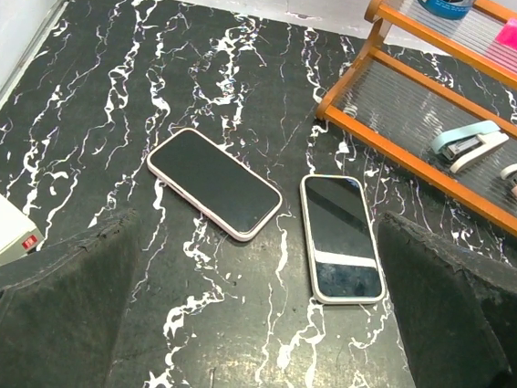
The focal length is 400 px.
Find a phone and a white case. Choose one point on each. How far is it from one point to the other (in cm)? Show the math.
Phone: pixel (236, 198), depth ≈ 43.5 cm
White case: pixel (242, 236), depth ≈ 40.9 cm
Gap in the image plane ≈ 3.9 cm
Depth gap = 43.5 − 40.9 = 2.6 cm
Distance = √(gap in the image plane² + depth gap²) = √(3.9² + 2.6²) = 4.7 cm
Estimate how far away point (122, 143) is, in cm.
46.3
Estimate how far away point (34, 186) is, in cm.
41.3
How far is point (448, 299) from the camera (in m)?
0.093
